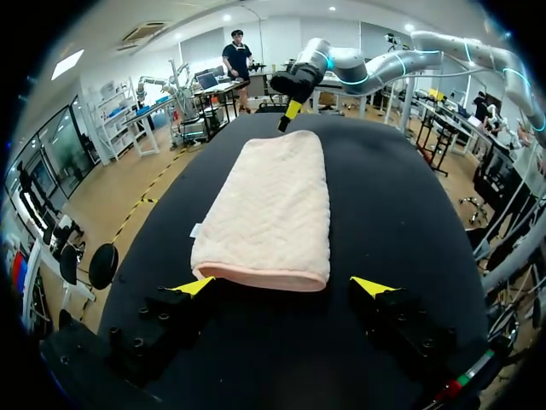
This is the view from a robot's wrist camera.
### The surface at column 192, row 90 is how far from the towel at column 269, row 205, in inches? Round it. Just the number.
113

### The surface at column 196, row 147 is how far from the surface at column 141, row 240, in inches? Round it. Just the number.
87

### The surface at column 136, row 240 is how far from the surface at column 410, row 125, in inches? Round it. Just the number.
158

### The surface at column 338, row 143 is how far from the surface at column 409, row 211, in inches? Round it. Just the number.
11

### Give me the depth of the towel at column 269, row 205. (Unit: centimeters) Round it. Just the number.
27

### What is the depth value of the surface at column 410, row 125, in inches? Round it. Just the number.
100

